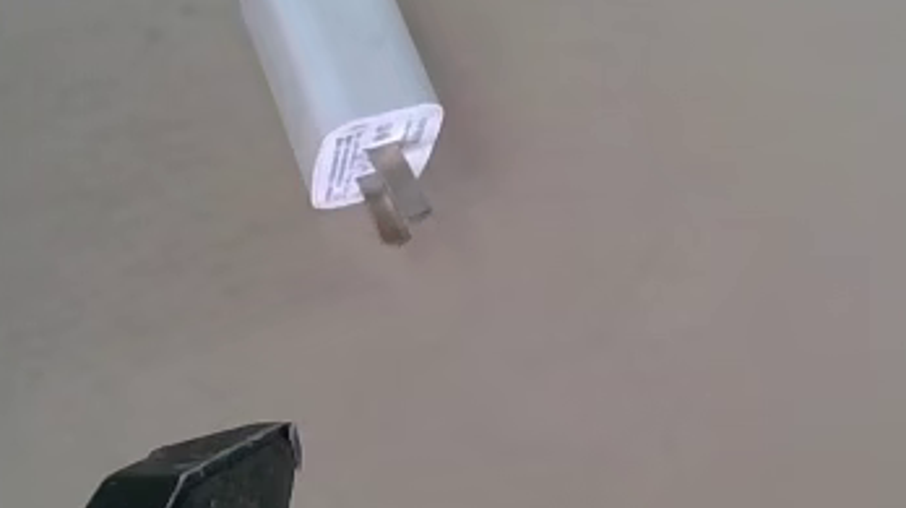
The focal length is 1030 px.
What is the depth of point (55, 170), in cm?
19.0
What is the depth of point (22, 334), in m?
0.180
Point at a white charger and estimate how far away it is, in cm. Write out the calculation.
Pixel: (355, 97)
Endpoints: (274, 95), (411, 45)
Size in the image = sqrt((411 - 274)^2 + (95 - 45)^2) = 146 px
Physical size ≈ 2.8 cm
Distance = focal length * physical size / size in the image = 1030 * 2.8 / 146 = 19.8 cm
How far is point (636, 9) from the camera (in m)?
0.246
